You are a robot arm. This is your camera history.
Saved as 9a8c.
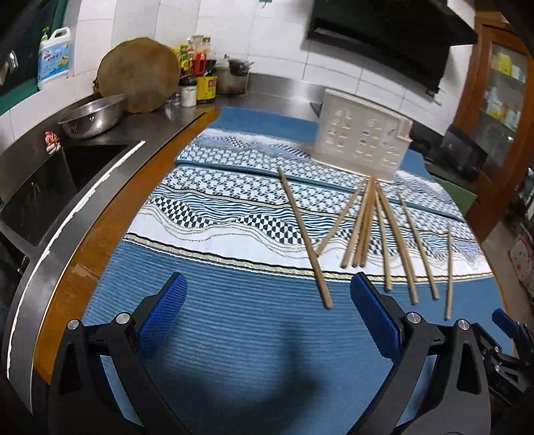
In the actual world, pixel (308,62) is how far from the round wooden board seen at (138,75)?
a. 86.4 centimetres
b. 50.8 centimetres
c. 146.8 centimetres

a. 86.4 centimetres

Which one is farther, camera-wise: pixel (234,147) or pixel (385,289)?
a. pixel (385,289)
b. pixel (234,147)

b. pixel (234,147)

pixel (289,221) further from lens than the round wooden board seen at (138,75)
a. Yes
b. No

b. No

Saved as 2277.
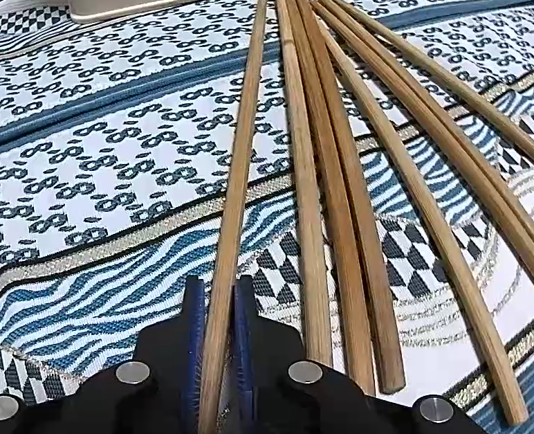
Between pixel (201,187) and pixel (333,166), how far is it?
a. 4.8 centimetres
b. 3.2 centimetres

a. 4.8 centimetres

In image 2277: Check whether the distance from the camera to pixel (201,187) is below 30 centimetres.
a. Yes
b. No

a. Yes

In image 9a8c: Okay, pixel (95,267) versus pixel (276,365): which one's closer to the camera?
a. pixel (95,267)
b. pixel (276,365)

b. pixel (276,365)

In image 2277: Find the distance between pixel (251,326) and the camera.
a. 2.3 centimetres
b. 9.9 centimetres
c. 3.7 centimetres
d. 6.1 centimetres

b. 9.9 centimetres

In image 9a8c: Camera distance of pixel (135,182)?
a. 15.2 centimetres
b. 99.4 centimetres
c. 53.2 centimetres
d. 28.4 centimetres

d. 28.4 centimetres

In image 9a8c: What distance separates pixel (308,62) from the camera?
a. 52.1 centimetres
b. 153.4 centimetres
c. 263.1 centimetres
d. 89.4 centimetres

d. 89.4 centimetres

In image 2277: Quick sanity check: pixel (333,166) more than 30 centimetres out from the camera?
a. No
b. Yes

a. No

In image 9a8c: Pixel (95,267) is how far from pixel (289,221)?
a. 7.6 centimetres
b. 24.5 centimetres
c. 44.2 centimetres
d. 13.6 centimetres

b. 24.5 centimetres

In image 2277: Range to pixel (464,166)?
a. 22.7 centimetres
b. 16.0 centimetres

b. 16.0 centimetres

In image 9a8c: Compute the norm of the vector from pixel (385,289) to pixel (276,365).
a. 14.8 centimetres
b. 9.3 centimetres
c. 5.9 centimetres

a. 14.8 centimetres

